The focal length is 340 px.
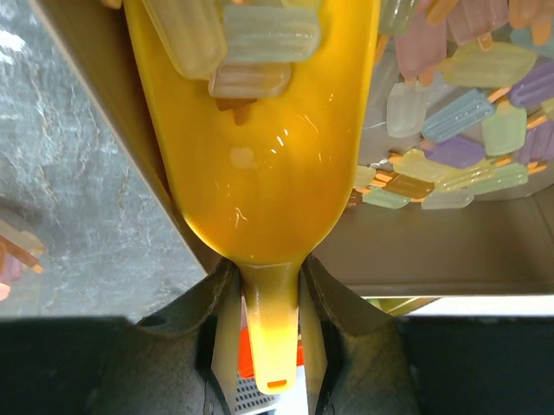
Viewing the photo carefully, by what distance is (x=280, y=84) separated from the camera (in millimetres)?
105

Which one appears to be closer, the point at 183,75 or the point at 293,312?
the point at 183,75

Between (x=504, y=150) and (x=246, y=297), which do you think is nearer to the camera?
(x=246, y=297)

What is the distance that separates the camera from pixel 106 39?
0.082 m

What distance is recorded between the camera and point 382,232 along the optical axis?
0.638 feet

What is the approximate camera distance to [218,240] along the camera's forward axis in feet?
0.372

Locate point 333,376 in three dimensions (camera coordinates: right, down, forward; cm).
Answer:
(1.1, 3.3, 6.6)

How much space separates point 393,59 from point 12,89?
132 mm

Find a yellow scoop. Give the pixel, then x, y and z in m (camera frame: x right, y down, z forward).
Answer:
(260, 165), at (-0.005, -0.015, 0.114)

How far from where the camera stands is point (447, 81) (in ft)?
0.404

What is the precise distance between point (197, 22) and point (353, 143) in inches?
2.25

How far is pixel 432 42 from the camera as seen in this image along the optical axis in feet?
0.358

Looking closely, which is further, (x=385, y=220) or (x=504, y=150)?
(x=385, y=220)

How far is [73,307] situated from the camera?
273 mm

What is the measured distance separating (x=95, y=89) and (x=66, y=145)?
0.079 metres

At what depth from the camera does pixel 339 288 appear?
10.0 centimetres

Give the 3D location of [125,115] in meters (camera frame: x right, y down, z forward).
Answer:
(-0.038, -0.024, 0.086)

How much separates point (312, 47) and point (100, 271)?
21.3cm
